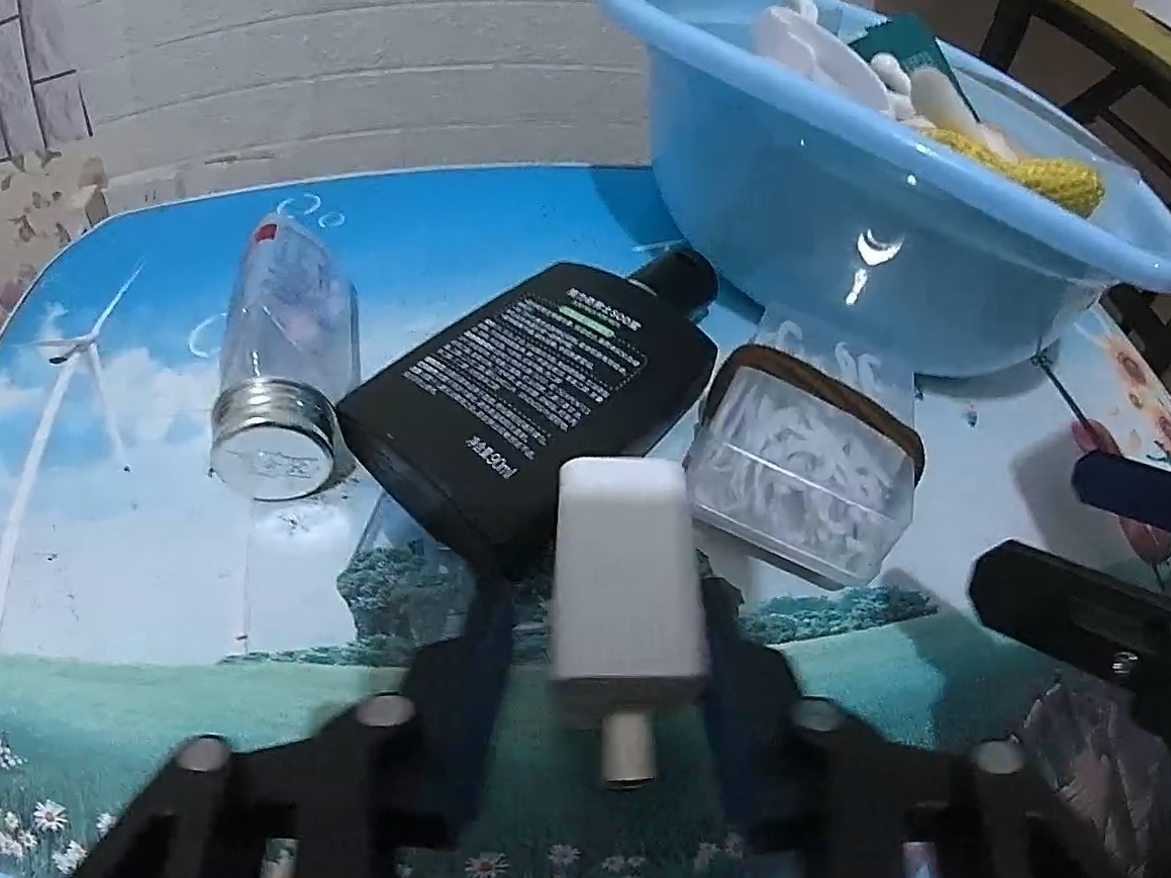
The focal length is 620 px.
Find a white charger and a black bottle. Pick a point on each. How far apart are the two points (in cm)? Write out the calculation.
White charger: at (623, 613), depth ≈ 10.3 cm
Black bottle: at (579, 363), depth ≈ 15.5 cm
Gap in the image plane ≈ 4.9 cm
Depth gap = 15.5 − 10.3 = 5.2 cm
Total distance = √(gap in the image plane² + depth gap²) = √(4.9² + 5.2²) = 7.1 cm
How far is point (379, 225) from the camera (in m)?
0.226
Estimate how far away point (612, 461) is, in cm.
12.5
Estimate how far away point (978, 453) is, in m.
0.190
